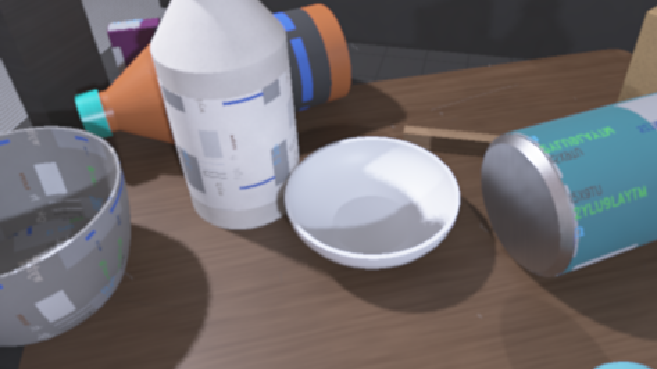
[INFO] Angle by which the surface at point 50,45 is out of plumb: 0°
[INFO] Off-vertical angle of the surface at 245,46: 35°
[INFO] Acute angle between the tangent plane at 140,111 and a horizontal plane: 75°
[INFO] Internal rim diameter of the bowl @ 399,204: 9.0 cm
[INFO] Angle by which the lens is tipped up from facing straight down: 47°
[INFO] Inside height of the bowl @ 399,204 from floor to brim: 2.5 cm
